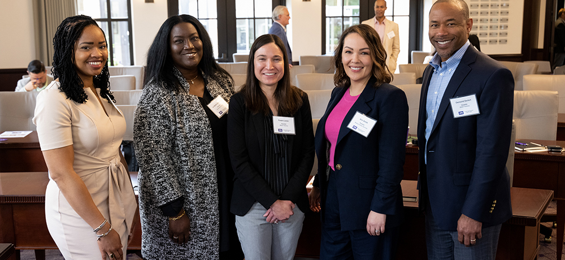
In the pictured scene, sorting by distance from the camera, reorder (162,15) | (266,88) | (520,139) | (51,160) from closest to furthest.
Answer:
(51,160), (266,88), (520,139), (162,15)

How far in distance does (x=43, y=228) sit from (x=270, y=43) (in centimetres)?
159

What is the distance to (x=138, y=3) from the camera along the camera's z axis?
9.57 metres

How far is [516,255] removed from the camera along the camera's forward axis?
2.01 m

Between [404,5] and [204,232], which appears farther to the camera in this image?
[404,5]

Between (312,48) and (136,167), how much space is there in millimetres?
7465

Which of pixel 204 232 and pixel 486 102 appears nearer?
pixel 486 102

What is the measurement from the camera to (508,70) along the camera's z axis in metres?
1.51

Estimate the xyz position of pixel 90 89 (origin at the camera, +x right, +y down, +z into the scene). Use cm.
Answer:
(-74, -16, 164)

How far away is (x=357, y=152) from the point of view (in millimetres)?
1678

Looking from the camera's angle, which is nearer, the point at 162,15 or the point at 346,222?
the point at 346,222

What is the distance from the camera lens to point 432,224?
176cm

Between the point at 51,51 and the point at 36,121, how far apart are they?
889 cm

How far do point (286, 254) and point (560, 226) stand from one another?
2.08 meters

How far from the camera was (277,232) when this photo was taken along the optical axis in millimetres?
1849

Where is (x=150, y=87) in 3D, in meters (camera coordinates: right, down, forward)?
(-0.58, -0.19, 1.86)

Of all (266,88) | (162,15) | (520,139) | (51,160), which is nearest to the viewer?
(51,160)

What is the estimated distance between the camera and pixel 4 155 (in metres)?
3.54

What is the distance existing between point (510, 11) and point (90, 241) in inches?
411

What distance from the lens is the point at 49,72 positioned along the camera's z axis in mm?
7484

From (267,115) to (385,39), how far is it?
214 inches

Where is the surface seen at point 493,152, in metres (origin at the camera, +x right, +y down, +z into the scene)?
(0.74, 0.08, 1.50)

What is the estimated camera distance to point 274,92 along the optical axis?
190 centimetres
